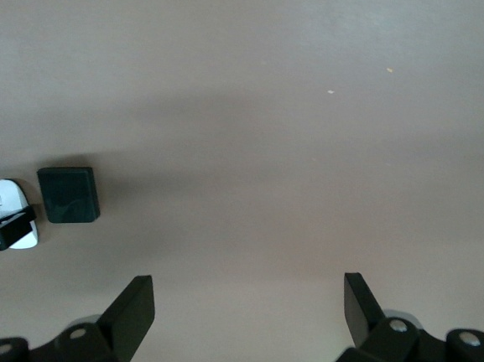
**Question:** Along the line the hand is pointing, how far ahead of the fingertips does the phone lie?
(a) 9 cm
(b) 30 cm
(c) 54 cm
(d) 17 cm
**Answer:** (b)

**Question:** For alignment with the phone, would you move the gripper left or right?
(a) left
(b) right
**Answer:** (a)

